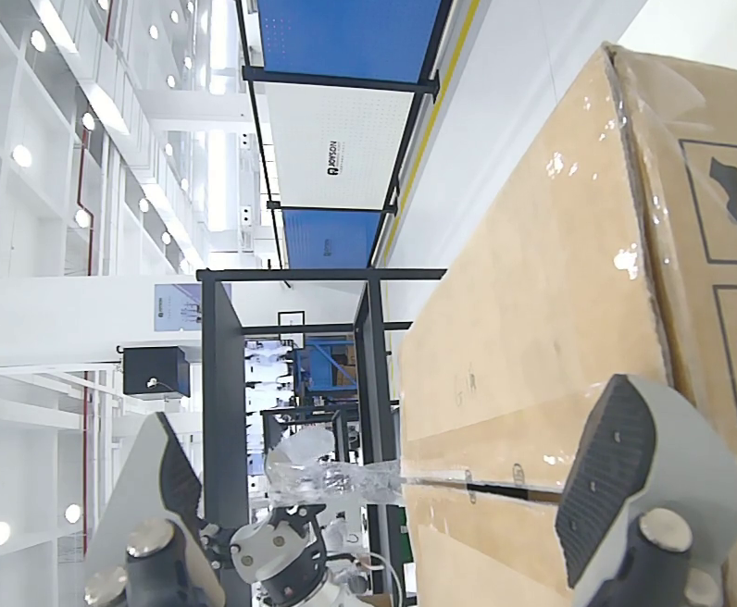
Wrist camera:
depth order pixel (526, 125) vs pixel (464, 179) - farther: pixel (464, 179)
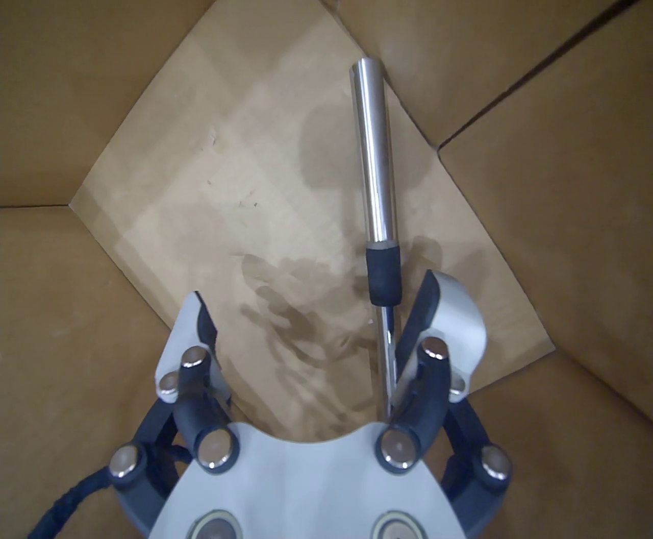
depth order pixel (393, 452) vs pixel (457, 238) - farther: pixel (457, 238)
